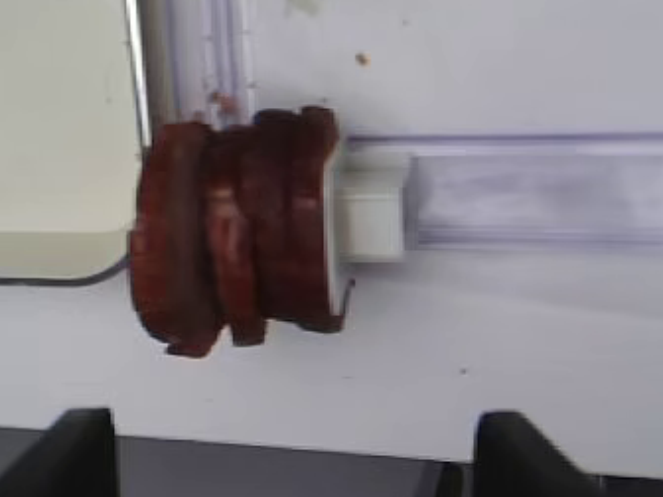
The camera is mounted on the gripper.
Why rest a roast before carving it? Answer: Resting helps the meat keep its juices when it is cut.
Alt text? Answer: Reddish-brown slices pressed together beside a clear plastic channel, seen from above.
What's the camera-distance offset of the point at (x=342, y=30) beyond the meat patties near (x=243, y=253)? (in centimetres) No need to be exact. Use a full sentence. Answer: How much farther the point at (x=342, y=30) is than the meat patties near (x=243, y=253) from the camera: 4cm.
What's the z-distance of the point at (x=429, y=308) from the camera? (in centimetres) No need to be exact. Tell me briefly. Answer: The point at (x=429, y=308) sits 30cm from the camera.
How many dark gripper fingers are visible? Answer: Two dark gripper fingers are visible.
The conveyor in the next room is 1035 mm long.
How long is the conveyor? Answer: 1035 mm
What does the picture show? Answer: A row of reddish-brown, patty-like slices lies on its side against a white piece at the end of a clear channel, on a white surface.
